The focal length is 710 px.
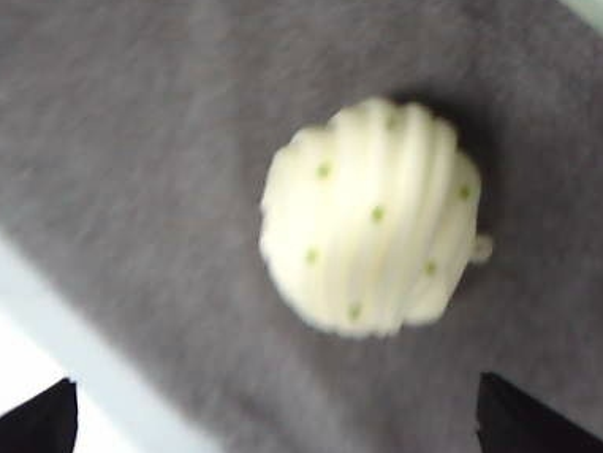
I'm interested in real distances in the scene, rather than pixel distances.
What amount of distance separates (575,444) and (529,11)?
12.0 cm

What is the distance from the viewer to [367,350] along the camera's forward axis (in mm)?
199

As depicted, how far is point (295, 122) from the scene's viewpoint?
7.79 inches

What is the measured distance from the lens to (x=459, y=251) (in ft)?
0.572

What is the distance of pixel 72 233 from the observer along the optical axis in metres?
0.216

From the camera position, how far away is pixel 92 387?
219mm

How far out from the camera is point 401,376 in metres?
0.197

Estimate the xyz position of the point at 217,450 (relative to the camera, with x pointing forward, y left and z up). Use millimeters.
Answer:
(211, 25, -67)

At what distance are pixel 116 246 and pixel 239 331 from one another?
46 millimetres

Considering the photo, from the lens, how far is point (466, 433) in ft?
0.634

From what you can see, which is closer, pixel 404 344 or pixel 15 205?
pixel 404 344

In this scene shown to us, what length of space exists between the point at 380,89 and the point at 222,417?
0.105m

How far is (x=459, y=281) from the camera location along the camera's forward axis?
0.628 feet

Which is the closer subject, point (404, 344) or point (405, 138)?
point (405, 138)

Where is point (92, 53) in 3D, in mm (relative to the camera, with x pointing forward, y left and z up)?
(210, 62, 51)

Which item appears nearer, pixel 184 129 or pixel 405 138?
pixel 405 138

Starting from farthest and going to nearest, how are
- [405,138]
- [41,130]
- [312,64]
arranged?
[41,130] > [312,64] > [405,138]

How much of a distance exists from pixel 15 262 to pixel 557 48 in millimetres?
169

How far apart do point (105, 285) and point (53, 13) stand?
8.3 centimetres

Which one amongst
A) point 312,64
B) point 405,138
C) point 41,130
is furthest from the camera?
point 41,130

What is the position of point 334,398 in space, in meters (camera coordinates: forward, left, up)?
(0.201, -0.009, -0.048)

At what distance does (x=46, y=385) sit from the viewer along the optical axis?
0.223m
